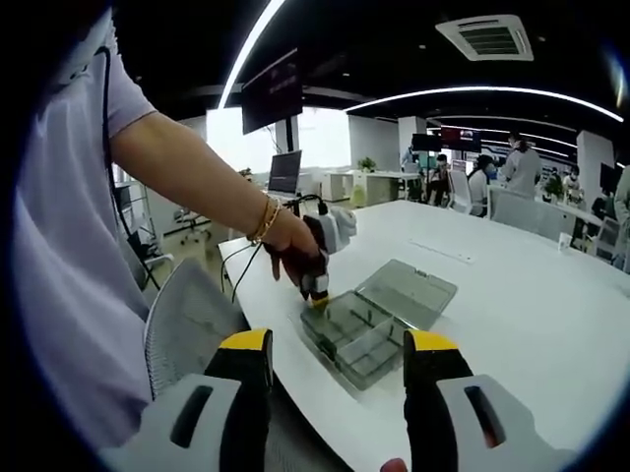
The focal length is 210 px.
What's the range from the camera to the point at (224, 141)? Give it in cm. 372.6 cm, roughly.
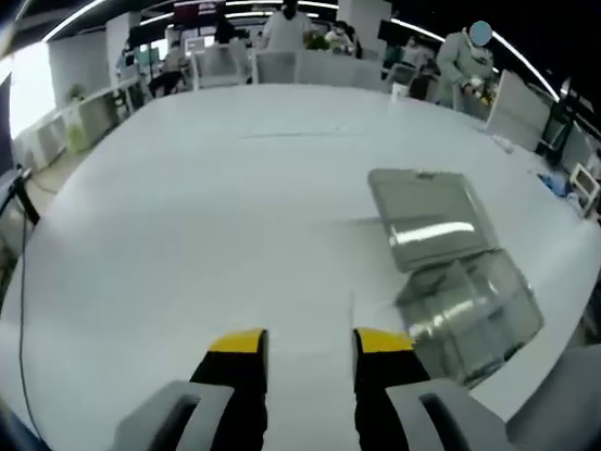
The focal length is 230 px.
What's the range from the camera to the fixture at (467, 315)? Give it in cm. 15.9 cm, roughly.
